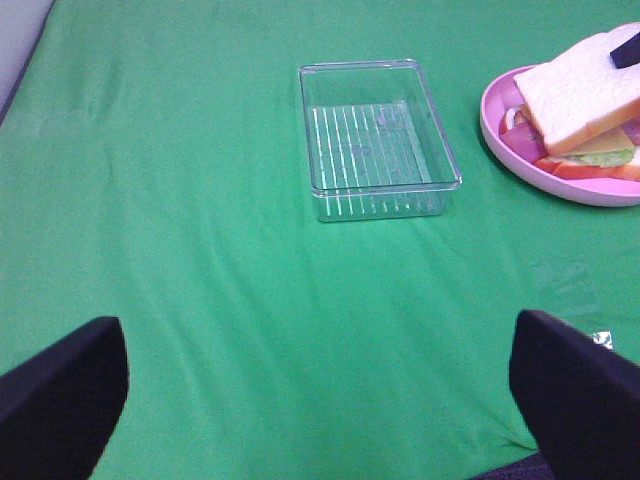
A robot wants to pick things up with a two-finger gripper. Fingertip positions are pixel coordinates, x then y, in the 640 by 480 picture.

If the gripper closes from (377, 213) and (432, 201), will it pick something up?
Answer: No

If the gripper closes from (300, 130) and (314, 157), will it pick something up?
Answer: No

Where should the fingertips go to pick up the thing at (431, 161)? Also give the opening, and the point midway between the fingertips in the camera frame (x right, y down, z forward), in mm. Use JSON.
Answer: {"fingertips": [[295, 155], [322, 157]], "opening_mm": 28, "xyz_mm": [-9, -64, 511]}

